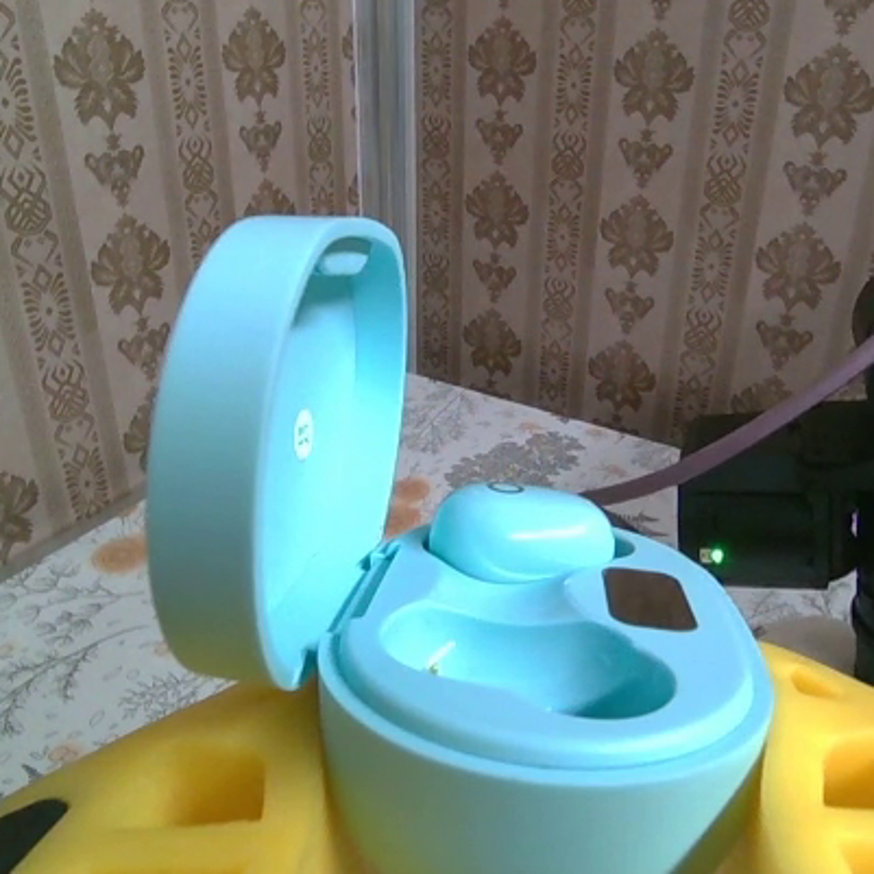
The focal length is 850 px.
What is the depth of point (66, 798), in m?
0.062
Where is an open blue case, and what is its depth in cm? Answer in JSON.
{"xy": [517, 672], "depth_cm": 7.6}
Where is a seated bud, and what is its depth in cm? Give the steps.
Position in the image: (517, 528)
Endpoints: (430, 533), (613, 533)
Apparent size = 613 - 430 = 183 px
True size ≈ 2.0 cm
Distance = focal length × true size / apparent size = 850 × 2.0 / 183 = 9.3 cm
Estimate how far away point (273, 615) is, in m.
0.070
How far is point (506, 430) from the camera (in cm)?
75.0
